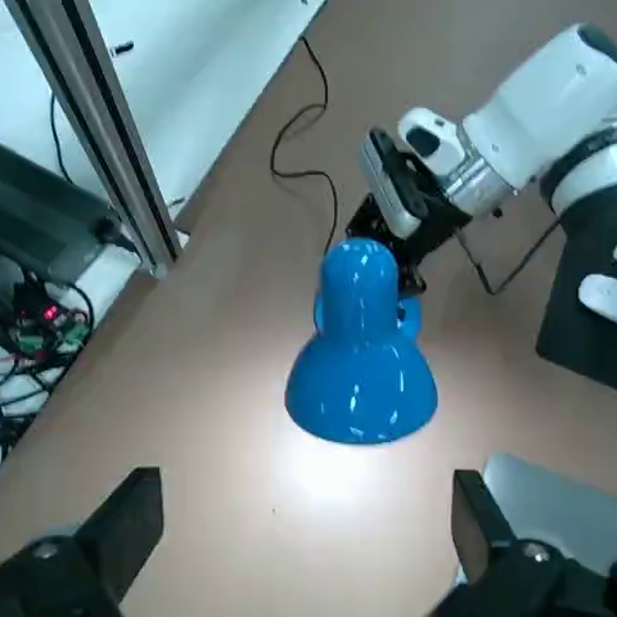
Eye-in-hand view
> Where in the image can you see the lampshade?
(x=360, y=347)
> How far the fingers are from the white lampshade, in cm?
The camera can't see the white lampshade from here.
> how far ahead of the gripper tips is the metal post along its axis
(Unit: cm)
roughly 29.5 centimeters
